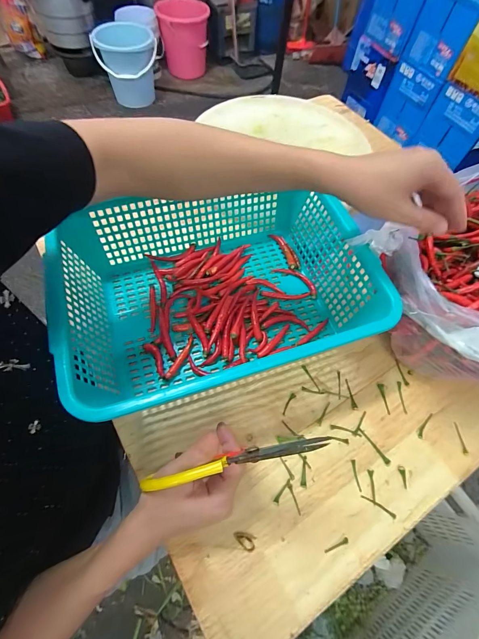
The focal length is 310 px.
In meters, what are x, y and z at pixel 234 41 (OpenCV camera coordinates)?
(-0.032, -1.904, 2.106)

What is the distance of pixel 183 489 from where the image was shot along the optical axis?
29.2 cm

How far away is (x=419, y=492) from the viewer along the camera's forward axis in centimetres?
37.1

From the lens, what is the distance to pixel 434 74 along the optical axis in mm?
1117

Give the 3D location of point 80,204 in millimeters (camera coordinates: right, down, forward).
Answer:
(-148, -107, 287)

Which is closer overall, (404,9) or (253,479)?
(253,479)

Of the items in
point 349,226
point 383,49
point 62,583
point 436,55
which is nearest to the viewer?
point 62,583

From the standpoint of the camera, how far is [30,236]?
0.278m

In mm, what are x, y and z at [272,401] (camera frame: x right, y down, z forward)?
(44, 110, 415)

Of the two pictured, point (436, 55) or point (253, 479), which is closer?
point (253, 479)

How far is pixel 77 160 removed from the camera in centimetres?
26.5

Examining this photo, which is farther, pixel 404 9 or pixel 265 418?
pixel 404 9

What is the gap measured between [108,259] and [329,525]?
469mm

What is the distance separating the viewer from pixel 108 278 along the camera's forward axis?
1.600ft

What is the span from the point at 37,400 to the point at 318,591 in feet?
1.207

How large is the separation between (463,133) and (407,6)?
51.2cm

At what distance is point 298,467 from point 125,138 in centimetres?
40.9

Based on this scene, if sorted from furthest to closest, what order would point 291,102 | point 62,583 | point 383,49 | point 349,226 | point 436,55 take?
point 383,49 > point 436,55 > point 291,102 > point 349,226 > point 62,583

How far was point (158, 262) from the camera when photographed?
1.649 feet

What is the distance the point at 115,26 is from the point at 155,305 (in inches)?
88.69

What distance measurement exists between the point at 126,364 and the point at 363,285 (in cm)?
33.8

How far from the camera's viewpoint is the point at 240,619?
0.311 meters

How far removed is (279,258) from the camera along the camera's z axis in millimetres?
528
